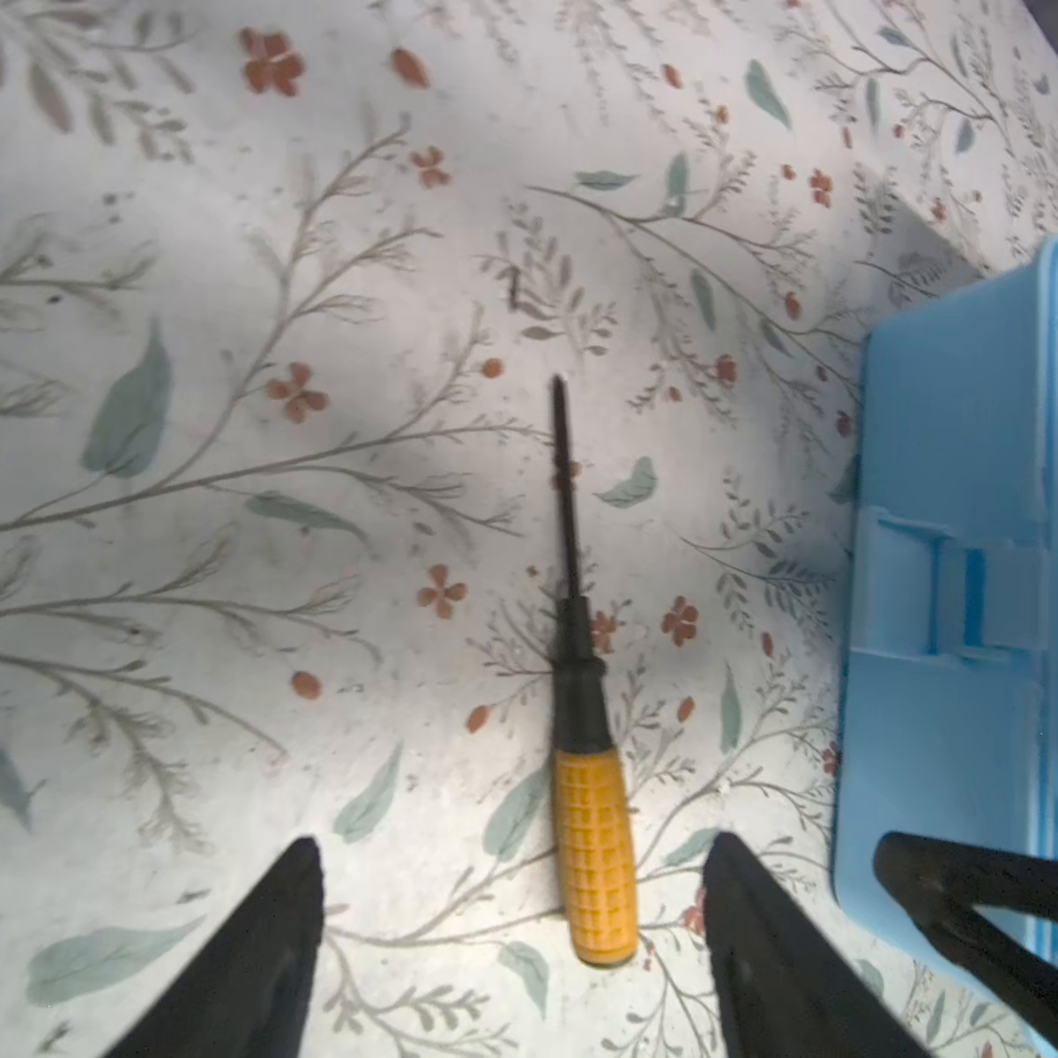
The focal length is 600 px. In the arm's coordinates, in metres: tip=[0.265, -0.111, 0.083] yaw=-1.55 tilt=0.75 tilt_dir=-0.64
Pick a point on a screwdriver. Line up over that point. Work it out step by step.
Screwdriver: pixel (591, 799)
Where the gripper would land: (370, 763)
Offset right in the image ≈ 0.058 m
Offset up in the image ≈ -0.013 m
Image right, in the arm's axes = (cos(yaw), sin(yaw)) = (cos(-1.55), sin(-1.55)) = (0.021, -1.000)
Image up, in the arm's axes = (-sin(yaw), cos(yaw)) = (1.000, 0.021)
Move = offset right × image right + offset up × image up = 0.058 × (0.021, -1.000) + (-0.013) × (1.000, 0.021) = (-0.012, -0.058) m
New position = tip + move = (0.265, -0.111) + (-0.012, -0.058) = (0.253, -0.169) m
Length of the move = √((-0.012)² + (-0.058)²) = 0.059 m
Lined up before moving (within 0.02 m)? 0.059 ≥ 0.02, so no
